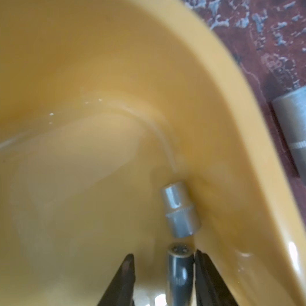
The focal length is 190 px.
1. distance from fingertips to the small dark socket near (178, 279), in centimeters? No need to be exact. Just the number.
1
